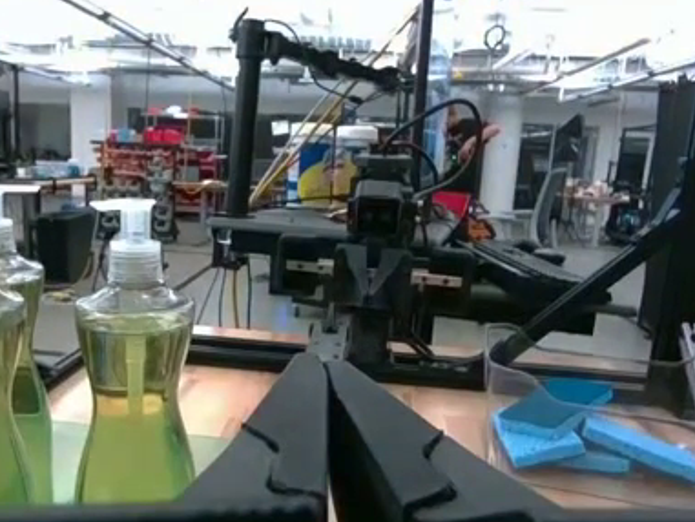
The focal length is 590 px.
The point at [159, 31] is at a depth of 466.3 centimeters.
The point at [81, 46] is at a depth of 463.6 centimeters.
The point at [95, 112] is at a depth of 486.0 centimeters.
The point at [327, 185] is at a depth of 134.9 centimeters.
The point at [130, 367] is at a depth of 29.6 centimeters.
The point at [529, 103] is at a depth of 495.8 centimeters.
